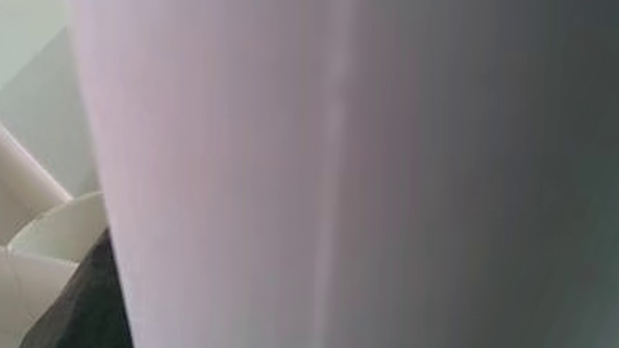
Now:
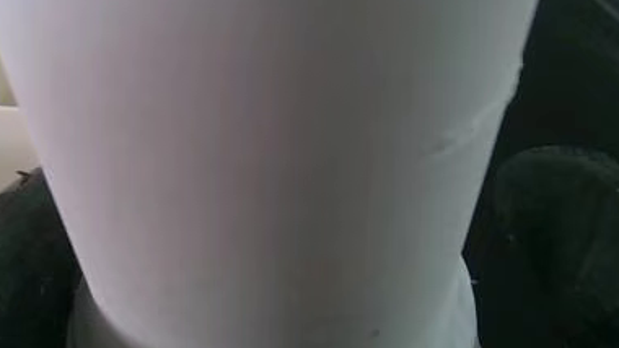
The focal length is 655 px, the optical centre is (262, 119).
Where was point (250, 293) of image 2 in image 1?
out of view
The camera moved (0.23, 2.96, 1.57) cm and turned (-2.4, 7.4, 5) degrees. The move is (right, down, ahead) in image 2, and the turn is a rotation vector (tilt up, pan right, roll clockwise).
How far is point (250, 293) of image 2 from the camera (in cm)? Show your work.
Match in image 1: out of view, so can't triangulate
Estimated depth ≈ 5.4 cm
